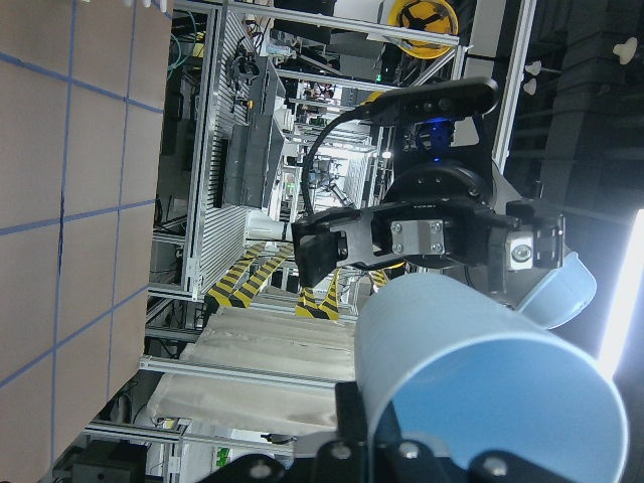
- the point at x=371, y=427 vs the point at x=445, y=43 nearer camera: the point at x=371, y=427
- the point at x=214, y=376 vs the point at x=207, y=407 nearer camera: the point at x=214, y=376
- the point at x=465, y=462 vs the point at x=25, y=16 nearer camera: the point at x=465, y=462
